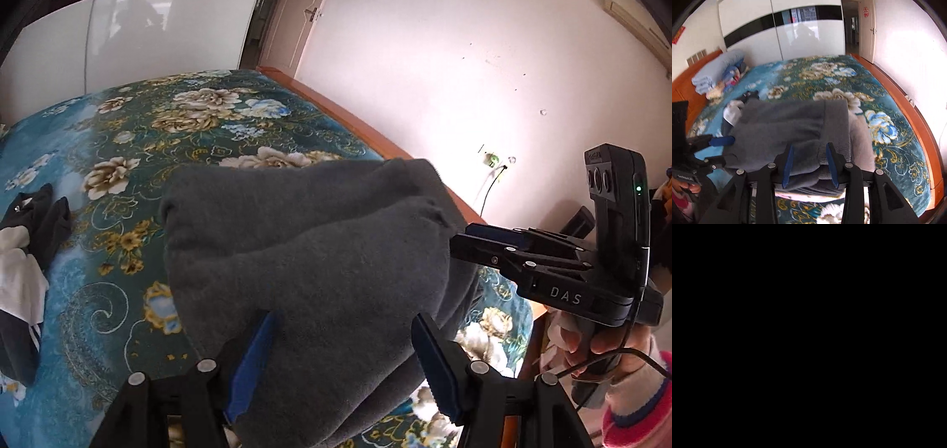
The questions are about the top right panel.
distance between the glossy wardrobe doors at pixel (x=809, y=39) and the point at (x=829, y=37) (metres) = 0.3
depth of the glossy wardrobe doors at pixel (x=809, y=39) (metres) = 1.3
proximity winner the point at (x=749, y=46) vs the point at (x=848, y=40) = point at (x=749, y=46)
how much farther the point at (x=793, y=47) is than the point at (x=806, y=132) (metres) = 1.2
